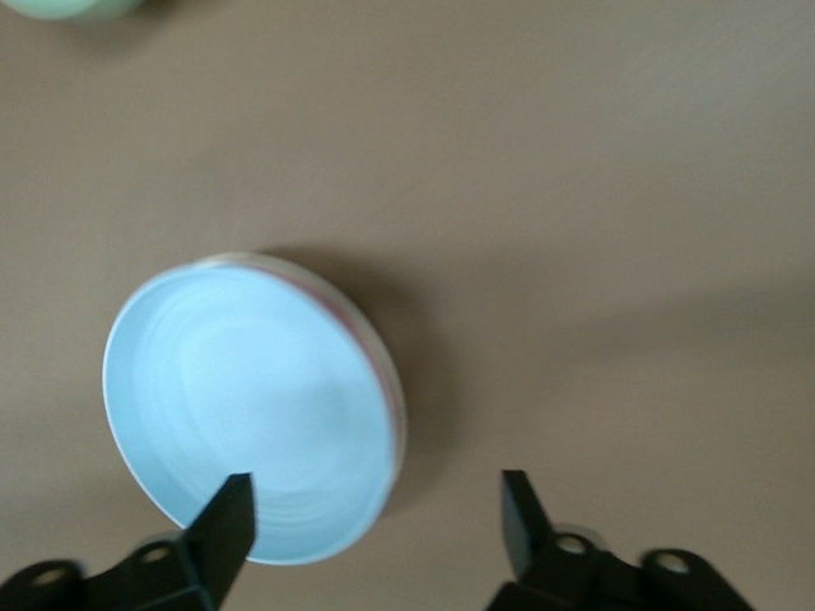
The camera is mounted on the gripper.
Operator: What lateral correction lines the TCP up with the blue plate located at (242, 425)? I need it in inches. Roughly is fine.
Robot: Maybe 4 inches to the left.
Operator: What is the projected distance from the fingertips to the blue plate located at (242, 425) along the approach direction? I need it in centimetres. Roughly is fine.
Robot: 14 centimetres along the approach axis.
